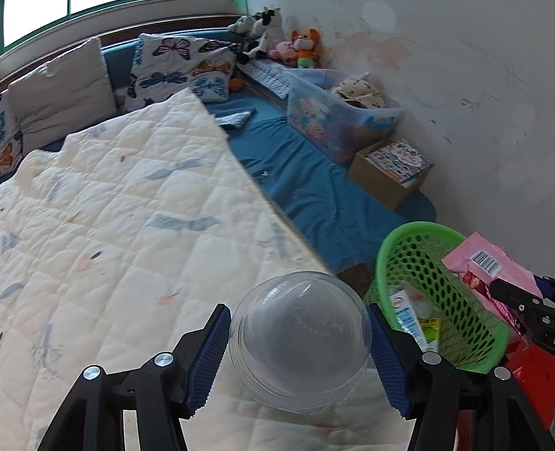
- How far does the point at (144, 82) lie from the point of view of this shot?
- 111.5 cm
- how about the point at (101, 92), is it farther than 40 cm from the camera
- yes
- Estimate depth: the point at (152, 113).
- 43.9 cm
